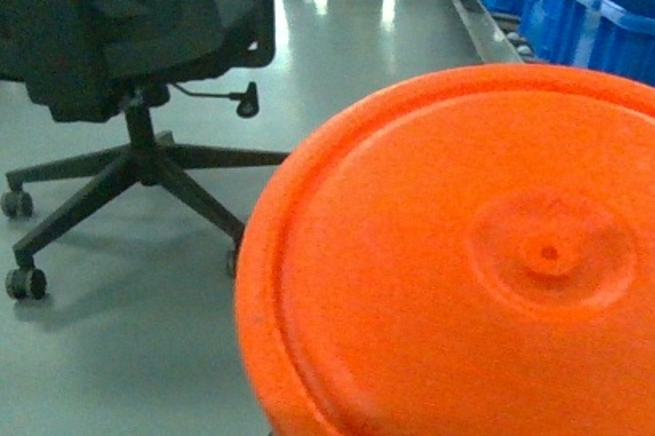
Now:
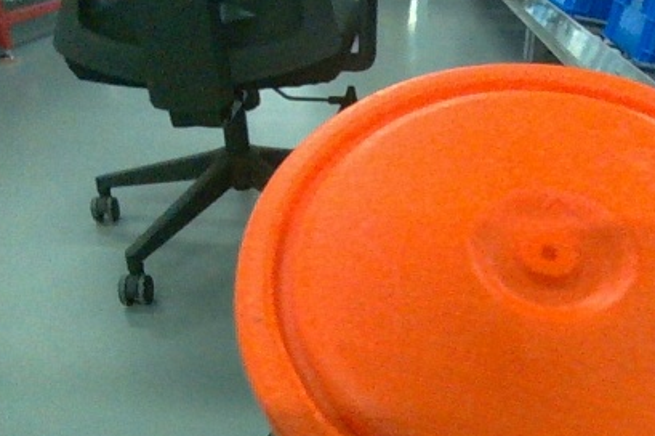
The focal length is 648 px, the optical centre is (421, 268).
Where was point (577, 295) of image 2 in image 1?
moved
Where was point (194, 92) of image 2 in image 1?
[72, 87]
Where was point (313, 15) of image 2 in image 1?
[191, 10]
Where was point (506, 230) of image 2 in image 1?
moved
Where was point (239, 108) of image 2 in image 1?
[136, 104]
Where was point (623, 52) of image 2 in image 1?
[530, 48]
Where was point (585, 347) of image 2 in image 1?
moved
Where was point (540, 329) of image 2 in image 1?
moved
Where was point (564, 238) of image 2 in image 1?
moved
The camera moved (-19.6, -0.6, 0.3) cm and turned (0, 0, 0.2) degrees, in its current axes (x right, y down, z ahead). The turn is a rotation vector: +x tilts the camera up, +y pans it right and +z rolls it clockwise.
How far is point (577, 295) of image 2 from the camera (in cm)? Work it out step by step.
Match in image 1: it moved, so can't triangulate
Depth ~ 6.3 cm
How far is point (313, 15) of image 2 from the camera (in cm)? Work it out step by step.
Match in image 1: (191, 10)
Lens distortion: small
Without the rotation = (191, 10) rotated by (0, 0, -0.2) degrees = (190, 11)
Disparity in x = 190 - 313 = -123 px
Pixels from centre = 190 - 421 = -231 px
Depth = (focal length * move right - pixels from centre * move ahead) / disparity = (648 * (-19.6) - (-231) * 0.3) / (-123) = (-12700.8 - (-69.3)) / (-123) = -12631.5 / (-123) = 102.7 cm
